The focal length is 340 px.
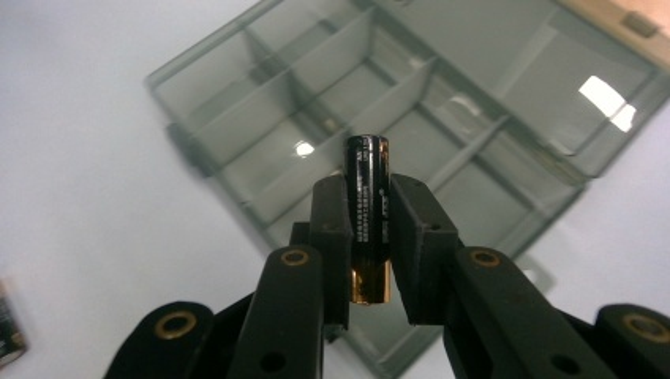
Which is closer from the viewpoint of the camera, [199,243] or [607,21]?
[199,243]

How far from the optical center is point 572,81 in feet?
0.71

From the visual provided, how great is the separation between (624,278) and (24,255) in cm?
33.8

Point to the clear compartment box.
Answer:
(411,119)

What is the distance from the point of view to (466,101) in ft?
0.67

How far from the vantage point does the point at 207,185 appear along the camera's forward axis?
210 millimetres

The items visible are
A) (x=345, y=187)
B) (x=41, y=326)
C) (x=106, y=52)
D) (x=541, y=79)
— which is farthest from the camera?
(x=106, y=52)

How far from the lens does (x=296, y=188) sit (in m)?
0.18

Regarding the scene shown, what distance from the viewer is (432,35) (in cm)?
23.4

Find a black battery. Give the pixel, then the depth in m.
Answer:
[367, 196], 0.094 m

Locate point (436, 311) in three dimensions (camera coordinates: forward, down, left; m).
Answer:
(0.073, 0.026, -0.022)

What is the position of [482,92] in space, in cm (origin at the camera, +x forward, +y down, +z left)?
(17.9, -5.1, -7.8)

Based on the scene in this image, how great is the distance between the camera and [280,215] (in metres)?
0.20

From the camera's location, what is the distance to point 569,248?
18.7cm

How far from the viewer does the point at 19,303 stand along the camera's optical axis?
0.631 feet

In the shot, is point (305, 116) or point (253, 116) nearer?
point (253, 116)

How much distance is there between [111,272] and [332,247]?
18.2 centimetres

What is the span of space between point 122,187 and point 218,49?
4.09 inches

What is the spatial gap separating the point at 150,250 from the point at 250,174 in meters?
0.07
